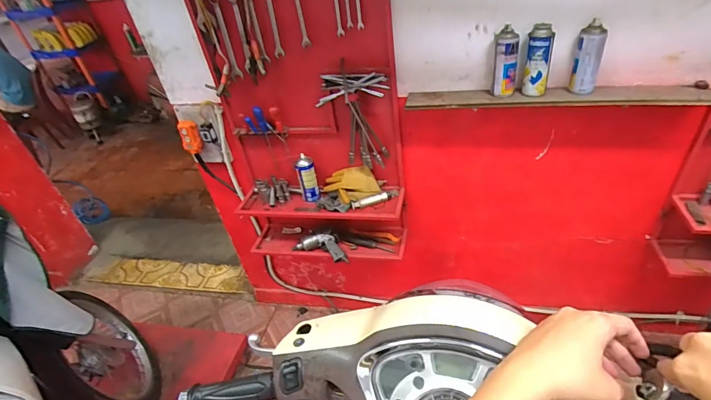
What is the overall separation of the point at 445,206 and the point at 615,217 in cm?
57.5

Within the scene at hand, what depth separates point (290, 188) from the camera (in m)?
1.45

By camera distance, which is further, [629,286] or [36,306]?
[629,286]

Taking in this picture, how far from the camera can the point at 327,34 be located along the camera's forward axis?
1119 millimetres

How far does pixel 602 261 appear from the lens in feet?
4.63

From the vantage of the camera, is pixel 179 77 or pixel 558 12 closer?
pixel 558 12

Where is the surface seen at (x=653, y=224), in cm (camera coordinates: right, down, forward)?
(100.3, 8.4, 128.4)

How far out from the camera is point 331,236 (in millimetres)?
1465

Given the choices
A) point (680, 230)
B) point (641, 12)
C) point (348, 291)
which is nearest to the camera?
point (641, 12)

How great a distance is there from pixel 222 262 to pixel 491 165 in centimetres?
159.3

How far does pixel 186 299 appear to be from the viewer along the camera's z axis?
6.786 feet

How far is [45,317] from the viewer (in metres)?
1.05

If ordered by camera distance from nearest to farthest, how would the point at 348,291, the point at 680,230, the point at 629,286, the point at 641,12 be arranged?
the point at 641,12 → the point at 680,230 → the point at 629,286 → the point at 348,291

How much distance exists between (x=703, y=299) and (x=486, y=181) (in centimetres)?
85.4

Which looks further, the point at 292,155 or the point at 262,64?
the point at 292,155

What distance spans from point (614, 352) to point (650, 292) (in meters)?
1.34

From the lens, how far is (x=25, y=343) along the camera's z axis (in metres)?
1.05

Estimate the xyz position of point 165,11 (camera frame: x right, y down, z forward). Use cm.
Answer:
(-55.0, -55.0, 120.1)

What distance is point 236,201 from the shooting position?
157.5cm

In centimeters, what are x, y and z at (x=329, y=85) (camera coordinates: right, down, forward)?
(-7.4, -33.3, 117.4)

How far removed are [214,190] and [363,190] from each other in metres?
0.61

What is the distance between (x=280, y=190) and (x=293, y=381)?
1.03 m

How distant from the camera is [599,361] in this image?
331 millimetres
